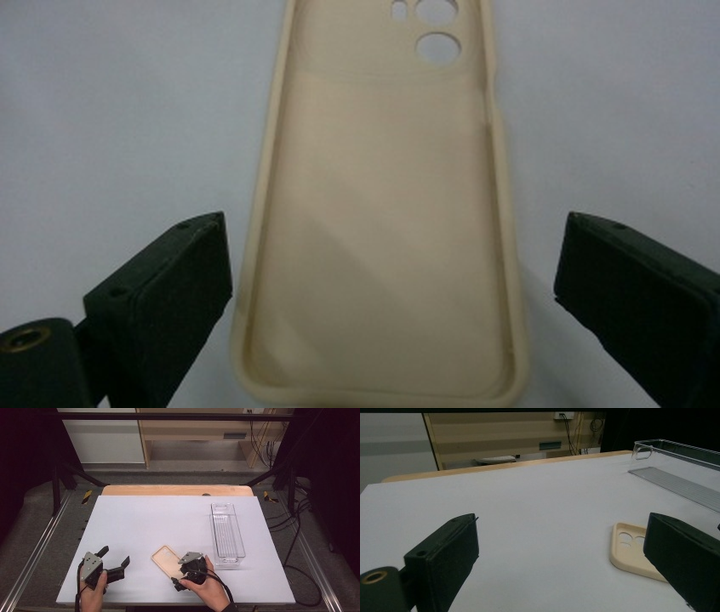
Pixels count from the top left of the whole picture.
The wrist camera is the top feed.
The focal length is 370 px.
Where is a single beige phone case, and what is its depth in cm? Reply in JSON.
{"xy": [382, 236], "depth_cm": 10.7}
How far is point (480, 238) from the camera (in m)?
0.105
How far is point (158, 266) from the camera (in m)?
0.067
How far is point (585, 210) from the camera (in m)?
0.124
